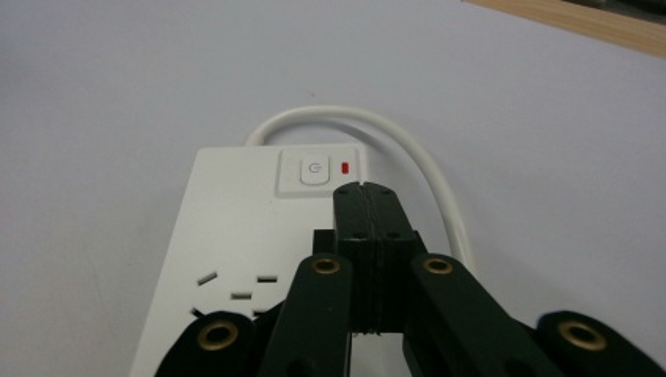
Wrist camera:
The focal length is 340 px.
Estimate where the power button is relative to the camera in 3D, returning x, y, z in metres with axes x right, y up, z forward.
(-0.008, 0.006, 0.154)
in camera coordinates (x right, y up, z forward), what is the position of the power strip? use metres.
(-0.032, -0.006, 0.150)
